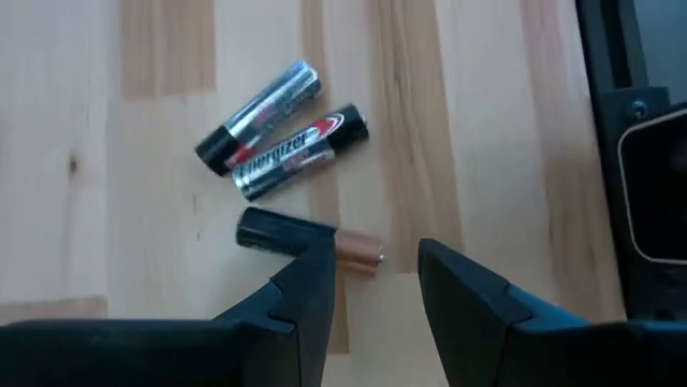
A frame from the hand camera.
Could you tell me the side and height adjustment to line the gripper up with the black-and-silver battery near 225,148, in centimeters? No need to be exact. Number only. Use signs: + is right and down.
-5, -3
How far from the tips of my gripper is the small black-and-copper cylindrical battery near 271,231, in centimeters? No need to be exact. Number only.
4
What's the remaining forward stroke to the black-and-silver battery near 225,148, in centimeters? No need to be exact. Number only.
2
